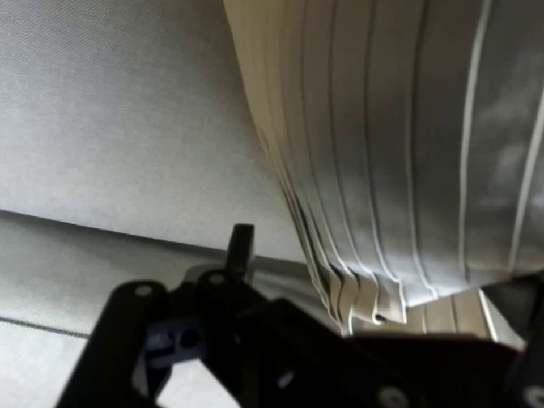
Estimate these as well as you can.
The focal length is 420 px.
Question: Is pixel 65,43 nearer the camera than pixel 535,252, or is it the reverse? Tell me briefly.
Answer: Pixel 535,252, I think.

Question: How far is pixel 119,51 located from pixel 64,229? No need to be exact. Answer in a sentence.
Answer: I'd say 20 cm.

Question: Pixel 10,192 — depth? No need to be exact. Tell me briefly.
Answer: 34 cm.

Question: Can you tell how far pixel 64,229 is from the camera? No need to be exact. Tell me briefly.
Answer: Roughly 39 cm from the viewpoint.

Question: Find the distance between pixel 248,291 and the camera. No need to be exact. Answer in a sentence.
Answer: That's 11 cm.

